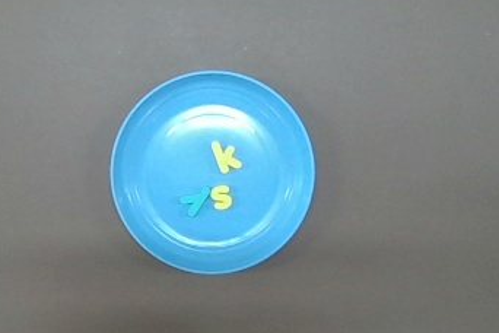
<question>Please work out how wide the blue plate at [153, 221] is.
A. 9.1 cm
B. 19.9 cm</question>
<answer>B</answer>
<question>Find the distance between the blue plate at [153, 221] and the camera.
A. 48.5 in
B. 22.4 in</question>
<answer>B</answer>
